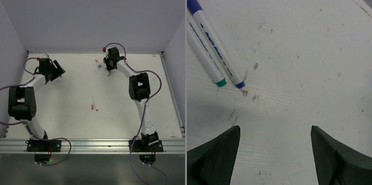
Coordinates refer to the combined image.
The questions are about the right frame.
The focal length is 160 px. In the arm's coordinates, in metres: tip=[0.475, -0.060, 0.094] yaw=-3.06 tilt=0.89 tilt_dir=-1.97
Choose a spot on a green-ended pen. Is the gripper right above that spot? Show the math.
Green-ended pen: pixel (192, 41)
Where the gripper would land: (249, 114)
Gap right in the image: about -0.063 m
Gap up in the image: about 0.085 m
Image right, in the arm's axes = (cos(yaw), sin(yaw)) = (cos(-3.06), sin(-3.06)) = (-0.997, -0.082)
Image up, in the arm's axes = (-sin(yaw), cos(yaw)) = (0.082, -0.997)
Move = gap right * image right + gap up * image up = -0.063 * (-0.997, -0.082) + 0.085 * (0.082, -0.997) = (0.070, -0.080) m
New position = tip + move = (0.475, -0.060) + (0.070, -0.080) = (0.545, -0.140) m
Distance to move = sqrt(0.070^2 + (-0.080)^2) = 0.106 m
Lined up (within 0.02 m)? 0.106 >= 0.02, so no
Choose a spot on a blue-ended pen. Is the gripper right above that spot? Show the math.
Blue-ended pen: pixel (215, 46)
Where the gripper would land: (249, 114)
Gap right in the image: about -0.041 m
Gap up in the image: about 0.083 m
Image right, in the arm's axes = (cos(yaw), sin(yaw)) = (cos(-3.06), sin(-3.06)) = (-0.997, -0.082)
Image up, in the arm's axes = (-sin(yaw), cos(yaw)) = (0.082, -0.997)
Move = gap right * image right + gap up * image up = -0.041 * (-0.997, -0.082) + 0.083 * (0.082, -0.997) = (0.048, -0.079) m
New position = tip + move = (0.475, -0.060) + (0.048, -0.079) = (0.523, -0.139) m
Distance to move = sqrt(0.048^2 + (-0.079)^2) = 0.092 m
Lined up (within 0.02 m)? 0.092 >= 0.02, so no
